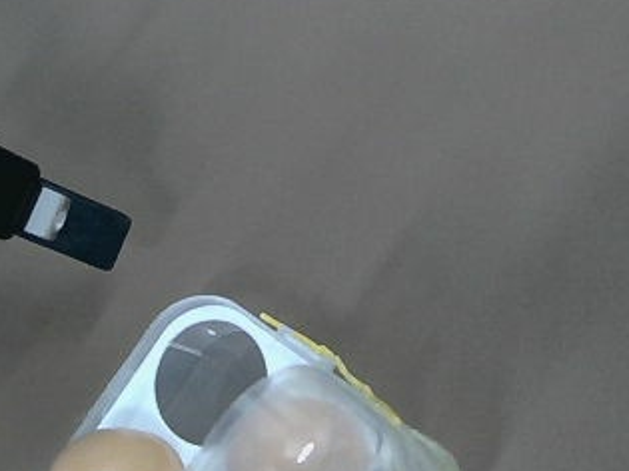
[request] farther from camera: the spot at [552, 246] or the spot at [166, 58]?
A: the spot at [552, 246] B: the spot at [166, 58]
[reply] B: the spot at [166, 58]
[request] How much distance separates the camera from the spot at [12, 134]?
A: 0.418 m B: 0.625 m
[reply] A: 0.418 m
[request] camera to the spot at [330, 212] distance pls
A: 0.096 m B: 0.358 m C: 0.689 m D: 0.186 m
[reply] B: 0.358 m
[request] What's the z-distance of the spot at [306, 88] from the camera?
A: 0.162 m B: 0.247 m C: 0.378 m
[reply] C: 0.378 m
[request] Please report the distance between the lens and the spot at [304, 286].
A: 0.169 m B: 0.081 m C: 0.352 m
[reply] C: 0.352 m
